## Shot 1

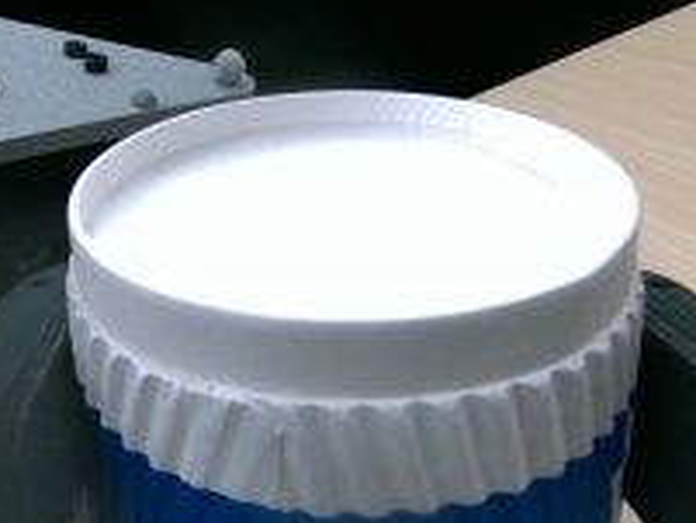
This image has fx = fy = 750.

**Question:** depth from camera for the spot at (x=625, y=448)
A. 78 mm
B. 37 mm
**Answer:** A

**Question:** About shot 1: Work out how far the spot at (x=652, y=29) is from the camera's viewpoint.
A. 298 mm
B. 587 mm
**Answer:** B

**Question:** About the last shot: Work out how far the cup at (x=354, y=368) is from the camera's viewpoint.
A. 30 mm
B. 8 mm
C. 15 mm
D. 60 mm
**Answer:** D

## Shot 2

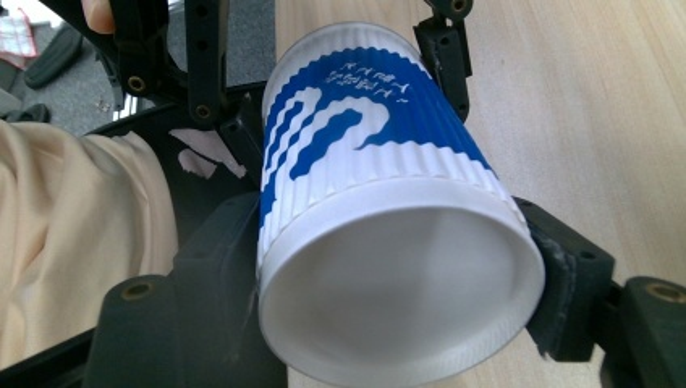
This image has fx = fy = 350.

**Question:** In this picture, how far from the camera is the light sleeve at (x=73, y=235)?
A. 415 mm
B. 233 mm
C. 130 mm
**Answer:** B

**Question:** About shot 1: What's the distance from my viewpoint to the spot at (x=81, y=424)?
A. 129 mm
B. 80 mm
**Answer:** B

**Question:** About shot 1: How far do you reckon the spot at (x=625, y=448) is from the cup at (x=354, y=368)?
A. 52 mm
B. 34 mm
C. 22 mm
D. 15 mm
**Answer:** B

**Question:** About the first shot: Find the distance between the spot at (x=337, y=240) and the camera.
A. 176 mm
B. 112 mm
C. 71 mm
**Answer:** C

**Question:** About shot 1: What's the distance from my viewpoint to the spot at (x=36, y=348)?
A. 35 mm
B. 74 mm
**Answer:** B

